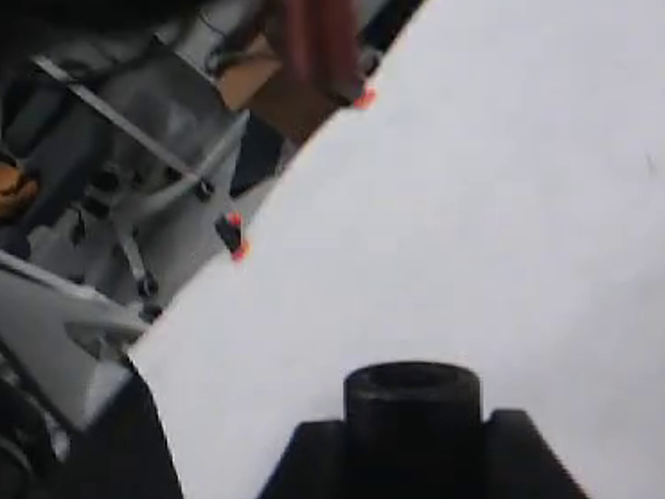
Prompt: Work out how far pixel (169, 440) is from the camera's viewpoint. I need it in centimeters. Leave out the unit.
Response: 59.6

Prompt: From the camera, how far is pixel (491, 485) (centimeters)? Leave out the unit.
Response: 9.8

Prompt: Is pixel (302, 311) at less than 120 cm from the camera? (Y/N)
Response: Y

Prompt: For this image, determine the depth of pixel (444, 483). I need it in centimeters. Leave out the unit.
Response: 10.3

Prompt: Need to know if pixel (195, 359) is further from the camera than pixel (51, 191). (Y/N)
Response: N

Prompt: How far off is pixel (380, 456) from whoever took this picture (centimeters)? Leave out the unit.
Response: 10.4

Prompt: So how far is pixel (380, 456) from pixel (51, 191) (centimeters)? Leave out the unit.
Response: 311.2

